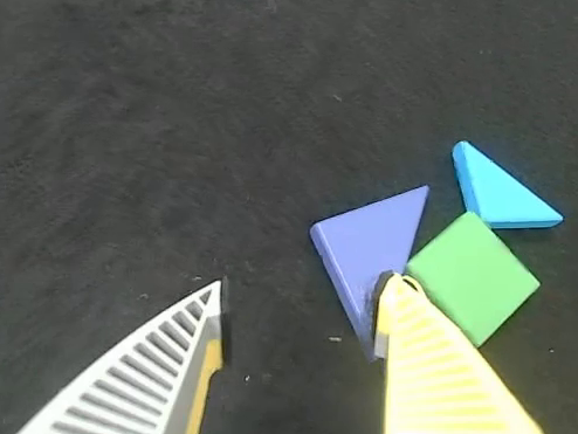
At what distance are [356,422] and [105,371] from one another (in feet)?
0.31

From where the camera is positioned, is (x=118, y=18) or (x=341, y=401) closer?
(x=341, y=401)

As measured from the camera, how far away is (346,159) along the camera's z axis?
0.666ft

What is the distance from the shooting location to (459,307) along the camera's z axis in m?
0.18

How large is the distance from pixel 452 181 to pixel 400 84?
0.05 meters

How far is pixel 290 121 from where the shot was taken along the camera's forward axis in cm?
20.4

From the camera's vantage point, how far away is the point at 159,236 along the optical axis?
175mm

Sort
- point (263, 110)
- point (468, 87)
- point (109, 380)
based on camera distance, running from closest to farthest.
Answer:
1. point (109, 380)
2. point (263, 110)
3. point (468, 87)

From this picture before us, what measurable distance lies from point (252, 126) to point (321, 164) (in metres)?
0.03

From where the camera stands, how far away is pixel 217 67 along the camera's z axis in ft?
0.68

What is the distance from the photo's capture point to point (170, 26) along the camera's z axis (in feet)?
0.68

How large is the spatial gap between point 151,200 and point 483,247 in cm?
11.6

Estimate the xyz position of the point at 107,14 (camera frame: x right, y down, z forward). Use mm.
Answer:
(-71, -79, 203)

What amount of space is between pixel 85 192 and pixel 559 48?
0.21 metres

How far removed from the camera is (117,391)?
0.09 m

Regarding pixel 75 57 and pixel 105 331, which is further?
pixel 75 57

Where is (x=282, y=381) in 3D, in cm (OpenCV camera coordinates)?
(-0.2, 5.2, 16.8)

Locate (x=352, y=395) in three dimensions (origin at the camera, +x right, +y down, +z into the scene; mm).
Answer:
(20, 56, 171)

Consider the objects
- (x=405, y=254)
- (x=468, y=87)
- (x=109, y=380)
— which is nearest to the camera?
(x=109, y=380)

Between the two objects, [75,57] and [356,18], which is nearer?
[75,57]

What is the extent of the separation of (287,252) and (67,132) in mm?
87

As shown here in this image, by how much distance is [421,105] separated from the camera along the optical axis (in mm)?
220

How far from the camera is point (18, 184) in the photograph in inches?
6.74
